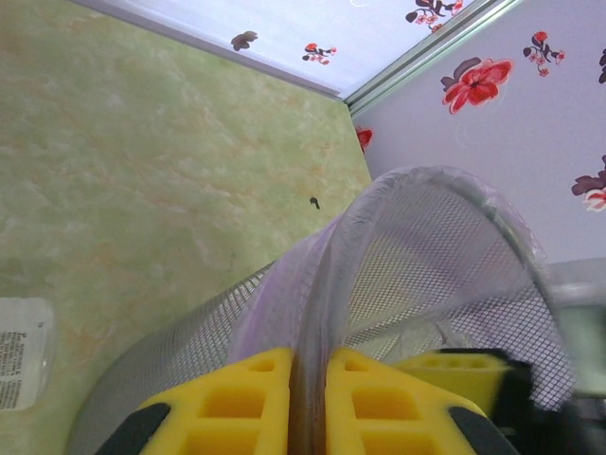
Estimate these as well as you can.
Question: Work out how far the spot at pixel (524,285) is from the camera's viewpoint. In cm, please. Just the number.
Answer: 24.6

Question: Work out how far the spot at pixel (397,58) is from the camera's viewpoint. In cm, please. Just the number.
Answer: 70.2

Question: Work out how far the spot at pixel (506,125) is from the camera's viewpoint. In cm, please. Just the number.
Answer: 61.5

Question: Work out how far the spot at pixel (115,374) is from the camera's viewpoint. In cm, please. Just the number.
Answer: 28.6

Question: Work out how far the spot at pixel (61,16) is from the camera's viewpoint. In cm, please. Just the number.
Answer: 38.1

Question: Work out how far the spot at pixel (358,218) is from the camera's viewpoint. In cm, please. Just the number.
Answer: 11.2

